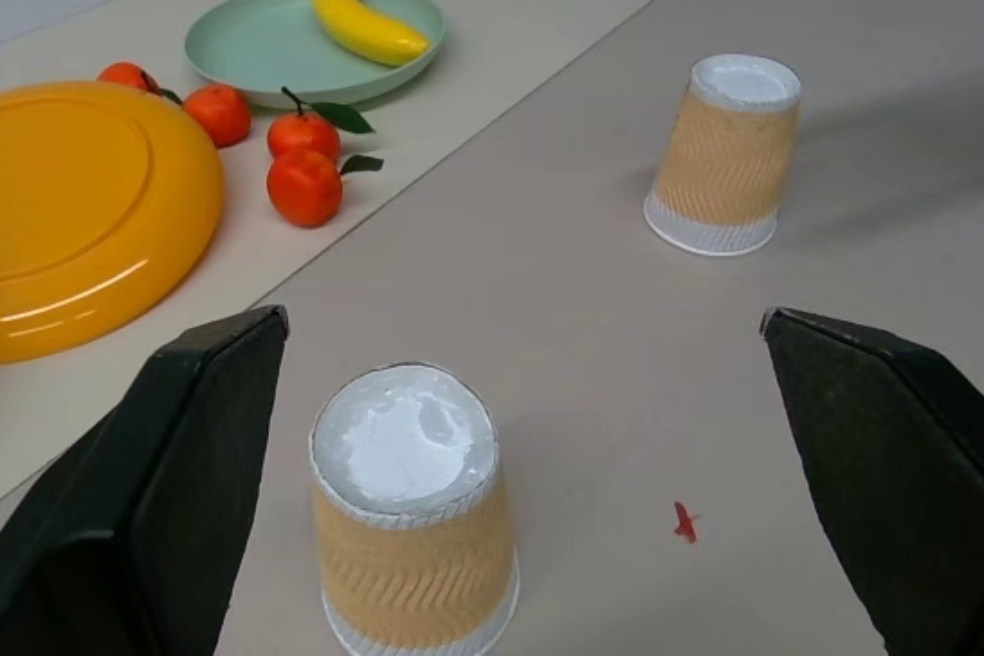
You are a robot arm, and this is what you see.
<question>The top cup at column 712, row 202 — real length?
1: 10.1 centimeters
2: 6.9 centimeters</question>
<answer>1</answer>
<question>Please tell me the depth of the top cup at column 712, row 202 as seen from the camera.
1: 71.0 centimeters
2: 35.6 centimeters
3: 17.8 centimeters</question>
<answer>2</answer>
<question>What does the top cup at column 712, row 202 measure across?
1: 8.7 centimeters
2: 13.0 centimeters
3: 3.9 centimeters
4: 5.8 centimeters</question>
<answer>4</answer>
